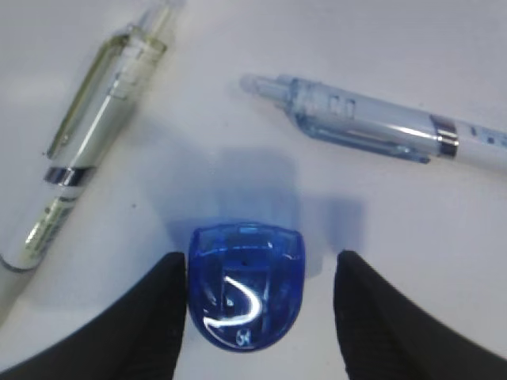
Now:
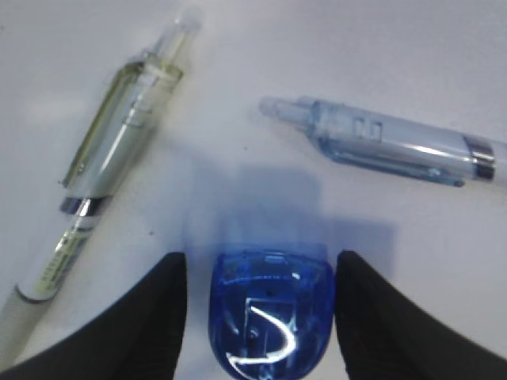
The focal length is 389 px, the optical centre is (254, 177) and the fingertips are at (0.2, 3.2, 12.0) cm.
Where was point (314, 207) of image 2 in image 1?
[289, 182]
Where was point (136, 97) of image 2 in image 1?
[121, 69]
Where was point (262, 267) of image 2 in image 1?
[237, 238]
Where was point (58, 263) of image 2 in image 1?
[41, 232]
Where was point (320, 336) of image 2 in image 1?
[293, 300]
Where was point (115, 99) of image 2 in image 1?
[100, 70]
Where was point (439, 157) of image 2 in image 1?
[407, 134]
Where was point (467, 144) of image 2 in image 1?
[433, 123]
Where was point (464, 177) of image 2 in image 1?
[430, 154]
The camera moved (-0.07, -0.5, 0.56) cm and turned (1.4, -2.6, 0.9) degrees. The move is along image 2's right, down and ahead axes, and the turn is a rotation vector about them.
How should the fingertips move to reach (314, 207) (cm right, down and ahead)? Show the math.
In image 1: (289, 182)
Lens distortion: small
Without the rotation = (289, 182) rotated by (-1.4, 2.6, -0.9) degrees = (307, 191)
Shift in y = 191 - 207 = -16 px
Pixels from centre = 191 - 177 = 14 px
Depth = (focal length × move down - pixels from centre × move ahead) / shift = (389 × (-0.5) - 14 × 0.56) / (-16) = (-194.5 - 7.84) / (-16) = -202.34 / (-16) = 12.6 cm
Right of the camera = (x - centre x) × depth / focal length = (314 - 254) × 12.6 / 389 = 1.9 cm
Down from the camera = (y - centre y) × depth / focal length = (207 - 177) × 12.6 / 389 = 1.0 cm
Offset = (right, down, depth) - fingertips = (1.9, 1.0, 12.6) - (0.2, 3.2, 12.0) = (1.7, -2.2, 0.6) cm
Is that point where the fingertips would close? no
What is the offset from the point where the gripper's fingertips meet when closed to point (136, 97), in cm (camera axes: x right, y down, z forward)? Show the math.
In image 1: (121, 69)
Lens distortion: small
Without the rotation = (121, 69) rotated by (-1.4, 2.6, -0.9) degrees = (140, 83)
Shift in y = 83 - 97 = -14 px
Pixels from centre = 83 - 177 = -94 px
Depth = (focal length × move down - pixels from centre × move ahead) / shift = (389 × (-0.5) - (-94) × 0.56) / (-14) = (-194.5 - (-52.64)) / (-14) = -141.86 / (-14) = 10.1 cm
Right of the camera = (x - centre x) × depth / focal length = (136 - 254) × 10.1 / 389 = -3.1 cm
Down from the camera = (y - centre y) × depth / focal length = (97 - 177) × 10.1 / 389 = -2.1 cm
Offset = (right, down, depth) - fingertips = (-3.1, -2.1, 10.1) - (0.2, 3.2, 12.0) = (-3.3, -5.3, -1.9) cm
Is that point where the fingertips would close? no
